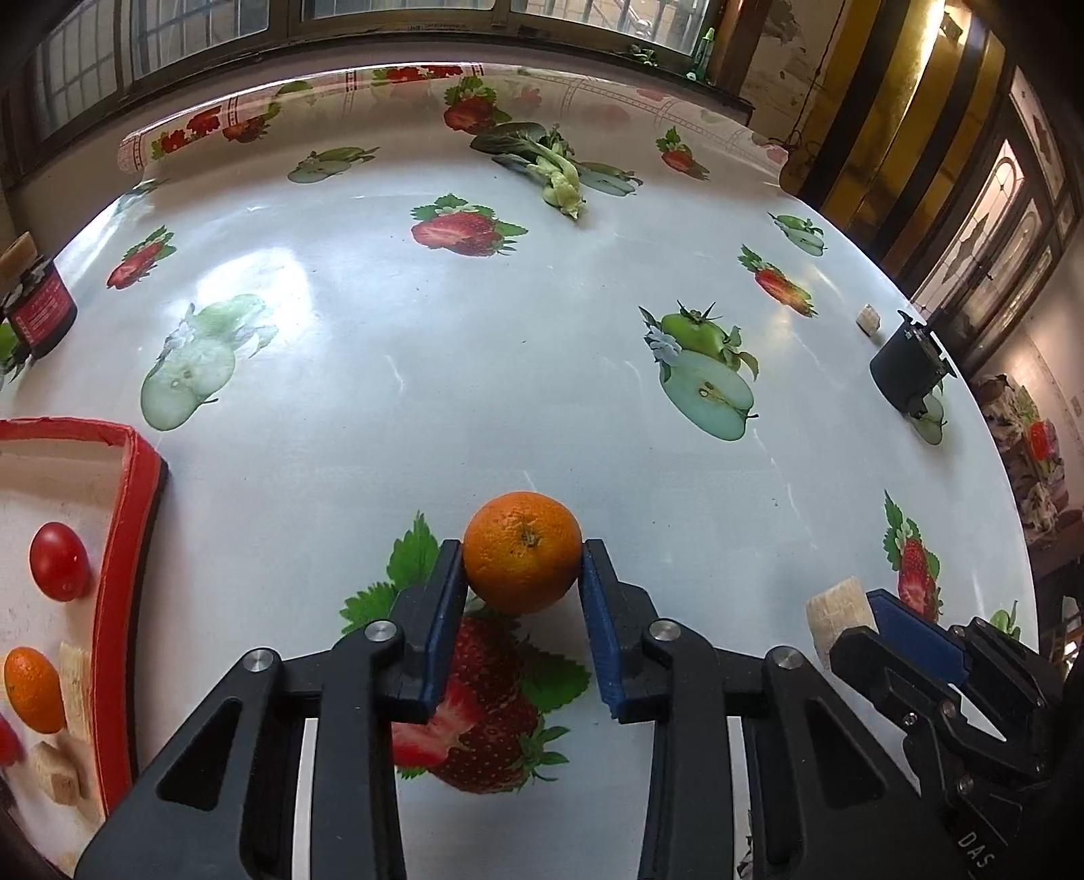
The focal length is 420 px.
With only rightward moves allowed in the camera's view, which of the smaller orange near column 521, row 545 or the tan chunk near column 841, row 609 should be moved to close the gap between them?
the smaller orange
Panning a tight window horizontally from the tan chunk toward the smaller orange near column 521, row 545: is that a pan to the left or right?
left
